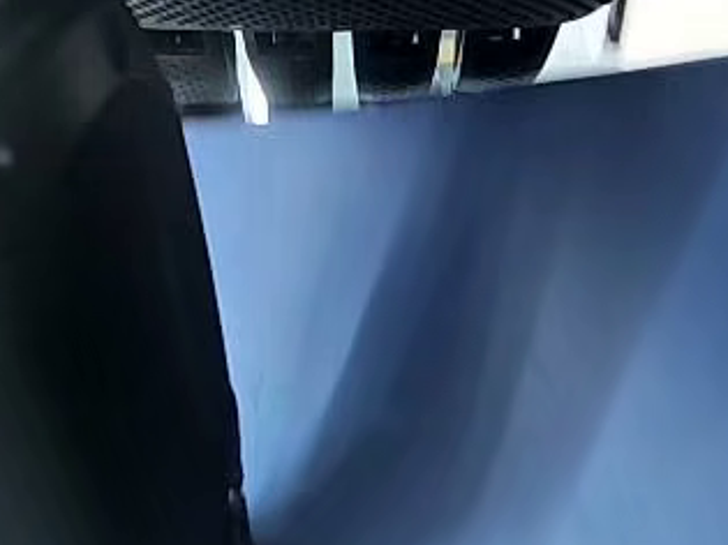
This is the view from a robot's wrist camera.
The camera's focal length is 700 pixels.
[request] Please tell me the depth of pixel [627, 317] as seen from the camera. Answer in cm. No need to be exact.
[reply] 10 cm.
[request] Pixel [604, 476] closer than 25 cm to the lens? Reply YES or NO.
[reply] YES.
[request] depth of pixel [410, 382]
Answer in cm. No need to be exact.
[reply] 10 cm.
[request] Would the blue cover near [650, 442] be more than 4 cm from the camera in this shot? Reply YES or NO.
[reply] YES.
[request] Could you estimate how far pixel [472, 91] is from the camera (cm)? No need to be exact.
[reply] 11 cm.
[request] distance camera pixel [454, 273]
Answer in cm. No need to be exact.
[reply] 10 cm.
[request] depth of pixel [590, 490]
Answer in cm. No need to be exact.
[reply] 10 cm.
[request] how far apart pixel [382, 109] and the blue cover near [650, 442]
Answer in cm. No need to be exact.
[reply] 6 cm.
